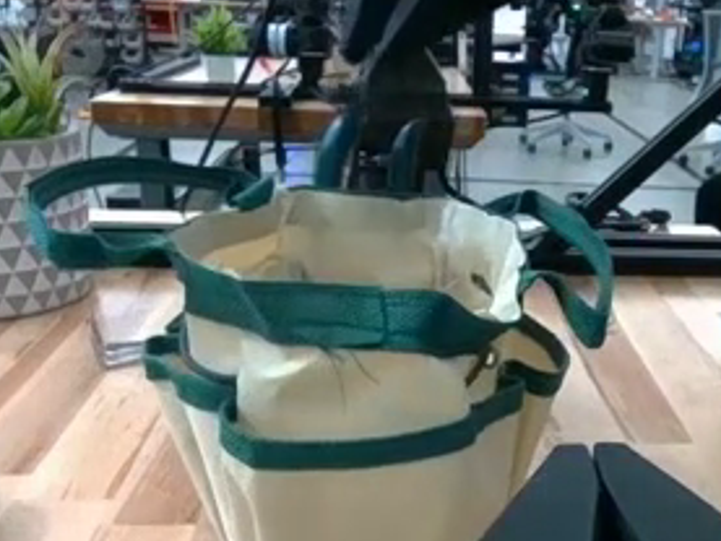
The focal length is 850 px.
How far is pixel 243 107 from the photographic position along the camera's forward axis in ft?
5.947

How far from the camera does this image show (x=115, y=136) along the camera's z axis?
1.857 metres

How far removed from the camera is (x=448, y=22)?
0.391 meters

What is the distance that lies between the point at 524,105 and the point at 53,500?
5.724 feet

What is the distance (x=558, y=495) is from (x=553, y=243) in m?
0.688

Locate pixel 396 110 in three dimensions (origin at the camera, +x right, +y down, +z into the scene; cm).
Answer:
(1.9, -7.4, 40.4)

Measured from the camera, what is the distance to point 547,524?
0.076 metres

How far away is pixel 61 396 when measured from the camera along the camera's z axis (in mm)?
541

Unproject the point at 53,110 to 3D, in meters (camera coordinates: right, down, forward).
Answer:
(-0.217, -0.114, 0.671)

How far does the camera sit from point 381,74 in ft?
1.286

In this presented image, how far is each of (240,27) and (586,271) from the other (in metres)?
1.496

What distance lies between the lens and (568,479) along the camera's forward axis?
0.088m

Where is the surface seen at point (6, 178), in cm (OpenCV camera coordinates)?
(-23.6, -6.1, 63.2)

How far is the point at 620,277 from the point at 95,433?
474 millimetres

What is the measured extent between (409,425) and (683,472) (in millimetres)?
248

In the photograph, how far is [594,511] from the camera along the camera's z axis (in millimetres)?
80

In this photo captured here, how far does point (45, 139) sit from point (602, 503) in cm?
62.4

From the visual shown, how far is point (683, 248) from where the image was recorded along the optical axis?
0.786 m
